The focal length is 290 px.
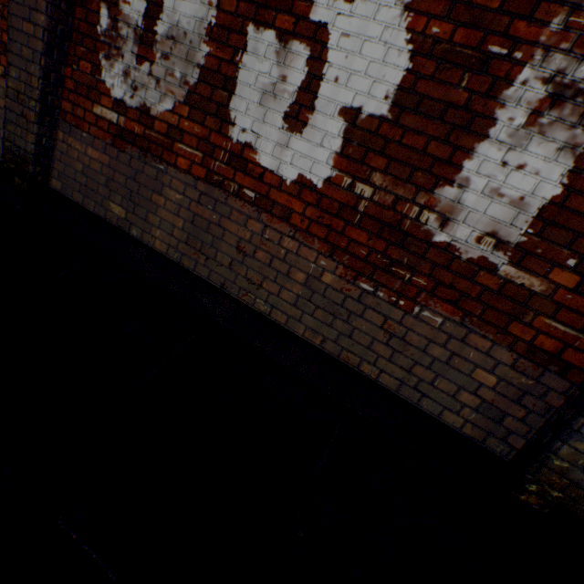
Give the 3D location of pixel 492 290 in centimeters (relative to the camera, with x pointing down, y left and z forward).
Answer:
(-1, -122, 178)

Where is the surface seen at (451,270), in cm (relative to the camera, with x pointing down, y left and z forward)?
(-13, -100, 184)

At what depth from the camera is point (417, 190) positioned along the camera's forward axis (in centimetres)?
182

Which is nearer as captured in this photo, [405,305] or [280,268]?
[405,305]

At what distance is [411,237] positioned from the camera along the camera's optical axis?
74.1 inches

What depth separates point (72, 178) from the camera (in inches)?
112

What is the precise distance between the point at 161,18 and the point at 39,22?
3.53 ft

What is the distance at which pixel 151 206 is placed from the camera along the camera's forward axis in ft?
8.42

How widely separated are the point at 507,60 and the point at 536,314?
55.4 inches

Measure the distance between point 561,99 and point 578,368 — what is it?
1479 mm

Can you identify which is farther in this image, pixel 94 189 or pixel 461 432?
pixel 94 189

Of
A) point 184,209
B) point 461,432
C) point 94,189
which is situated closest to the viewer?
point 461,432

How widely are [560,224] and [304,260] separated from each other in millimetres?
1502

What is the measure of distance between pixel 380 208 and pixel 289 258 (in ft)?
2.38

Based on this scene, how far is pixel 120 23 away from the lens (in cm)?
234

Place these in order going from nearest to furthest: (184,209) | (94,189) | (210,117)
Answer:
(210,117) < (184,209) < (94,189)

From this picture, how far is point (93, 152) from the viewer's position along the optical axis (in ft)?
8.82

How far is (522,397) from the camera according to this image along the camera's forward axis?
71.9 inches

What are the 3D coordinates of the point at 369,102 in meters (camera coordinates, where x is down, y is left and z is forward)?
(-1.18, -0.48, 1.83)

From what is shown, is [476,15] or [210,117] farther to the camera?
[210,117]

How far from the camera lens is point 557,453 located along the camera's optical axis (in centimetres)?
165

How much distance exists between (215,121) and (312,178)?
89 cm

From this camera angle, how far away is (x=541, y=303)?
1703mm
